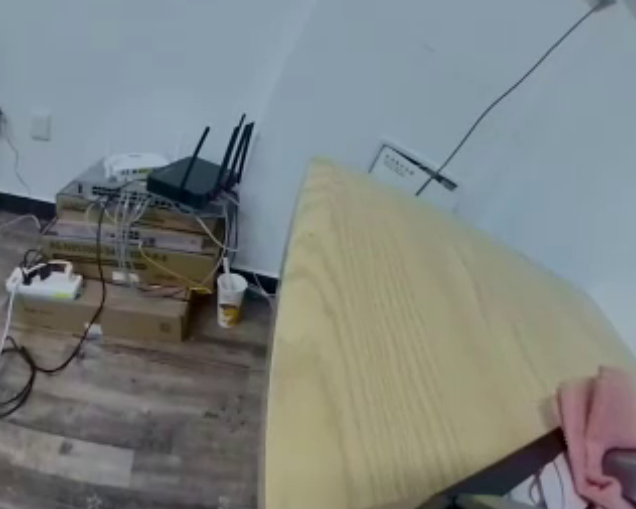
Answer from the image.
Find the depth of the spot at pixel (602, 180). Use centimetres. Format: JSON
Answer: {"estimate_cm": 50.5}
Does the spot at pixel (564, 292) fall at a range of less than 60 cm from the camera? Format: JSON
Answer: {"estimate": true}
Who's farther from the camera here, the spot at pixel (417, 489) or the spot at pixel (632, 97)? Format: JSON
Answer: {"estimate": "spot at pixel (632, 97)"}
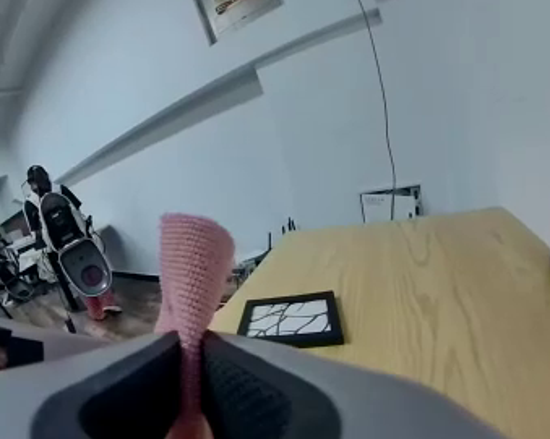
Find the depth of the spot at pixel (190, 8). Use centimetres. Format: JSON
Answer: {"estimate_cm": 112.6}
Does the spot at pixel (12, 81) fall at a range of less than 90 cm from the camera? Format: JSON
Answer: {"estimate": false}
Who's farther from the camera here, the spot at pixel (153, 174) or the spot at pixel (150, 282)? Format: JSON
Answer: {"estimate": "spot at pixel (150, 282)"}
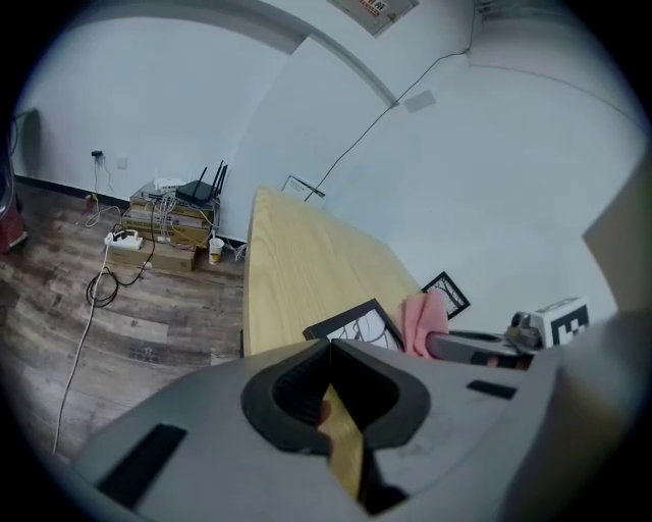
Find the depth of the spot at pixel (439, 212). Use centimetres. Format: JSON
Answer: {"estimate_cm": 52.0}
Does the spot at pixel (322, 191) fall at a range of less than 200 cm from the camera? Format: JSON
Answer: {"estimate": true}
Who's farther from the camera here, the spot at pixel (307, 206) or the spot at pixel (201, 152)? Format: JSON
Answer: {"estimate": "spot at pixel (201, 152)"}
